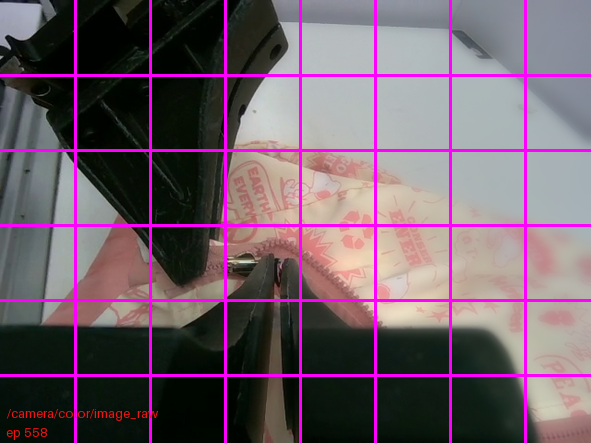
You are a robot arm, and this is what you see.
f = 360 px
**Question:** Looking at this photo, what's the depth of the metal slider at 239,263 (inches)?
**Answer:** Approximately 6.2 inches.

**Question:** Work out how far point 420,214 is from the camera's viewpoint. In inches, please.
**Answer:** Approximately 11.5 inches.

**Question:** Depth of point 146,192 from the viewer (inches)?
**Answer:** Approximately 5.9 inches.

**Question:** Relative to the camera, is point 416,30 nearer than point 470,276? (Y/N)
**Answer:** N.

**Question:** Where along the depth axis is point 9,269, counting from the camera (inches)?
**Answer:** Approximately 11.1 inches.

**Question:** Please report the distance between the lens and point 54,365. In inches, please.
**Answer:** Approximately 1.3 inches.

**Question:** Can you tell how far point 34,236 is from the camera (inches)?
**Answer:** Approximately 11.9 inches.

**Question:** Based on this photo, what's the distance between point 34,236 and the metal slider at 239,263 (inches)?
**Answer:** Approximately 9.7 inches.

